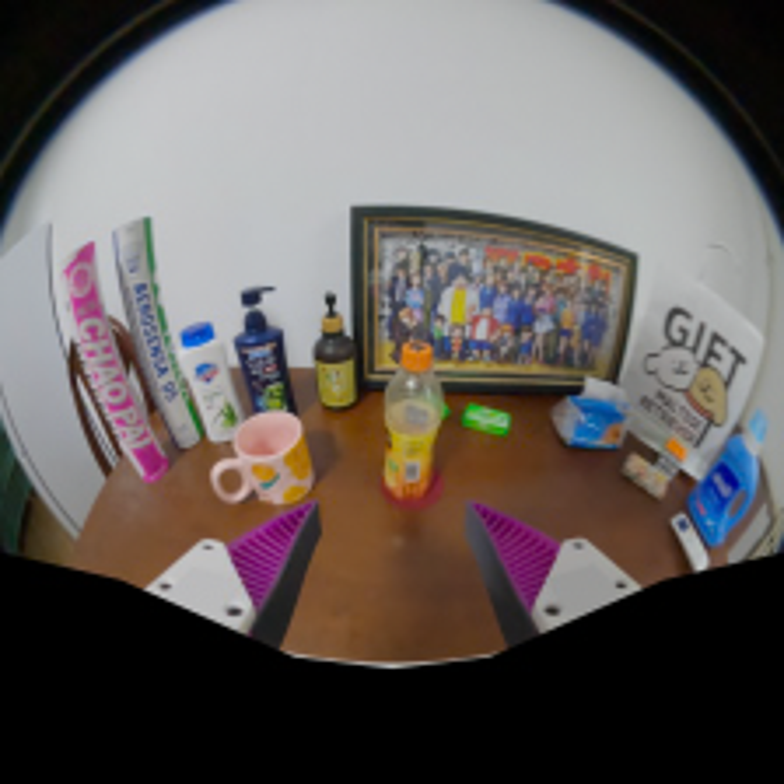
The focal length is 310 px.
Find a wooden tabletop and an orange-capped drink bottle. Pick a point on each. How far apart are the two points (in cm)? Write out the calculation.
Wooden tabletop: at (351, 579), depth: about 30.0 cm
Orange-capped drink bottle: at (414, 428), depth: about 32.4 cm
Gap in the image plane: about 18.9 cm
Depth gap = 32.4 - 30.0 = 2.4 cm
Straight-line distance = sqrt(gap in the image plane^2 + depth gap^2) = sqrt(18.9^2 + 2.4^2) = 19.1 cm
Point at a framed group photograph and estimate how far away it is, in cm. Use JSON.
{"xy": [495, 306], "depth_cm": 54.3}
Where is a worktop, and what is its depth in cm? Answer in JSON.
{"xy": [386, 561], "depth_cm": 32.1}
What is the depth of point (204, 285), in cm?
58.0
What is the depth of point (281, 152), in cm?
43.4
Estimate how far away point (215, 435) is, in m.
0.47
